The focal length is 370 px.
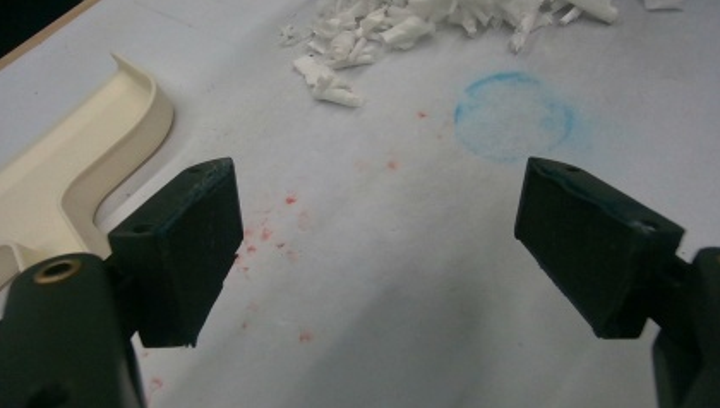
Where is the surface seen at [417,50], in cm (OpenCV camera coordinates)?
(2.9, -7.9, 19.0)

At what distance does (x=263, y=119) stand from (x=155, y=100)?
5.9cm

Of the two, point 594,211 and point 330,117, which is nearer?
point 594,211

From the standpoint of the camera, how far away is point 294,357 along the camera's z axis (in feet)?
0.410

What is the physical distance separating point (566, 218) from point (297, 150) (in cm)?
12.3

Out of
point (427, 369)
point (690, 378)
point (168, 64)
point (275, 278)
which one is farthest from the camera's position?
point (168, 64)

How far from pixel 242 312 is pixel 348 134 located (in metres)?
0.089

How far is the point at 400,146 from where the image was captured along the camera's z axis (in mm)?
160

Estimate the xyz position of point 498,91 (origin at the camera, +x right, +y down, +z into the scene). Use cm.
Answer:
(6.0, -4.9, 16.2)

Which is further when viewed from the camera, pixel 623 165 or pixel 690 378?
pixel 623 165

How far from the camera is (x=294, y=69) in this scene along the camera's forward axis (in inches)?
8.23

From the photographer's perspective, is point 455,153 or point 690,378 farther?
point 455,153

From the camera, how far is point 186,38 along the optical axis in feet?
0.865

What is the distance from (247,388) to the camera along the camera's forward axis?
123mm

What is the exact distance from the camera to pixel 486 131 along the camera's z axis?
15.3 centimetres

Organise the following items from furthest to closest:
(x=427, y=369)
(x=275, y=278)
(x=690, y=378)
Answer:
(x=275, y=278) > (x=427, y=369) > (x=690, y=378)

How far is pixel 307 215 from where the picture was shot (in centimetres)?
15.4

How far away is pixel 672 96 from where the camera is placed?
0.455 feet

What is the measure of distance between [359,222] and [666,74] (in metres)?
0.133

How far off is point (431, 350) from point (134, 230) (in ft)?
0.290

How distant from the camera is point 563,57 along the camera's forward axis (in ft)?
0.533

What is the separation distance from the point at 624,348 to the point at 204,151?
19.1cm

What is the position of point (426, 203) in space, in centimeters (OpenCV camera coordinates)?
(2.5, 0.0, 14.2)
